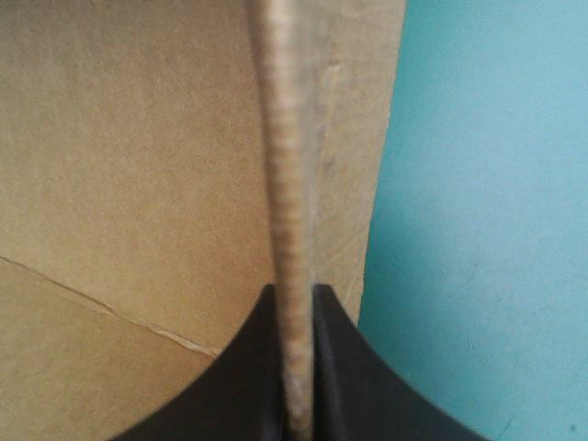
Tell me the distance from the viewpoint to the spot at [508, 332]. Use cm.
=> 30.5
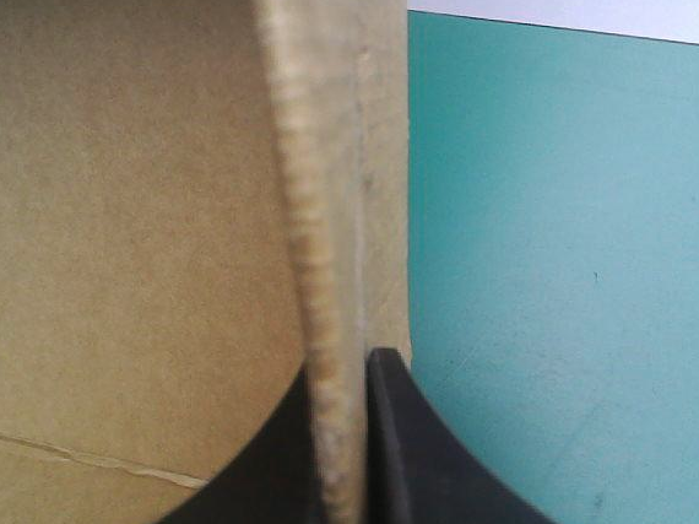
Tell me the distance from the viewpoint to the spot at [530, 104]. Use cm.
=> 49.0
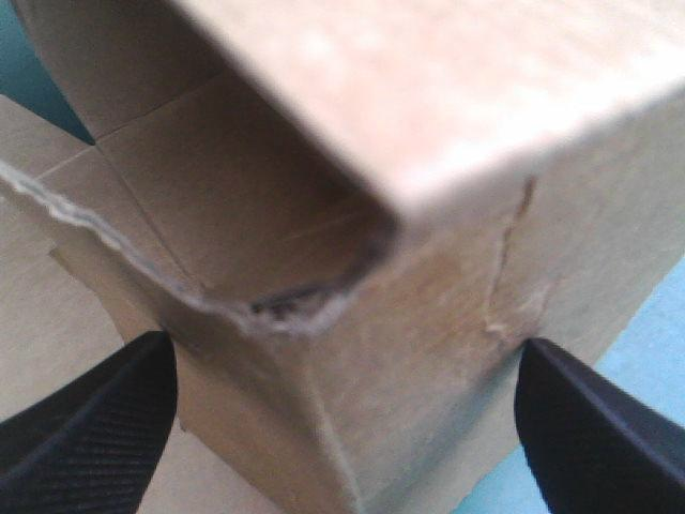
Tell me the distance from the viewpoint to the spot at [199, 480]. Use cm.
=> 21.5
